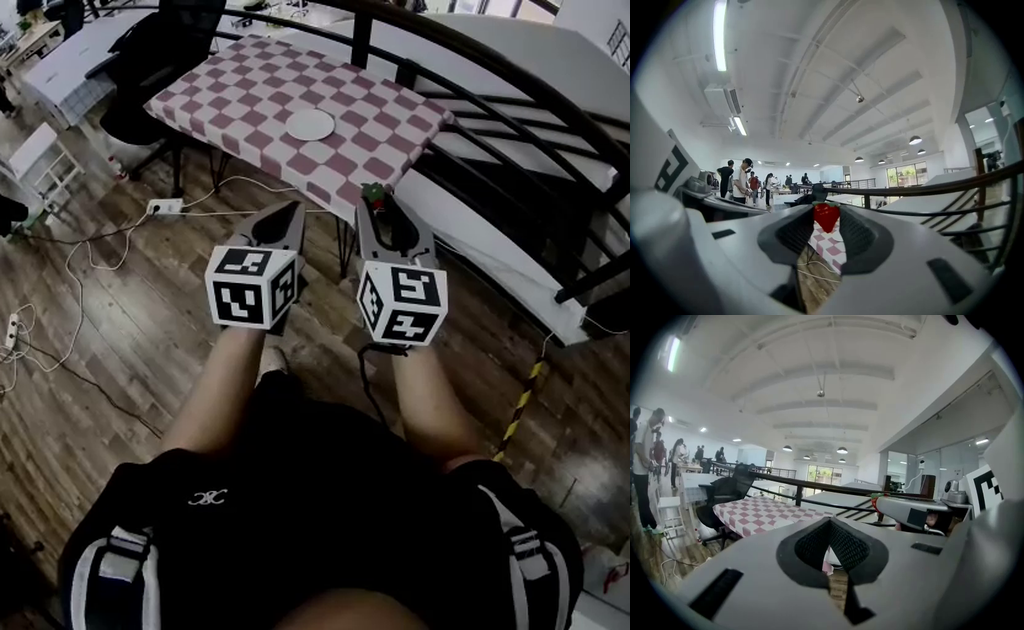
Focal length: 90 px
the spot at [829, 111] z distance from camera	321 cm
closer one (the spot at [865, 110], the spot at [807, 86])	The spot at [807, 86]
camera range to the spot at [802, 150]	464 cm
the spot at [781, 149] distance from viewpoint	420 cm
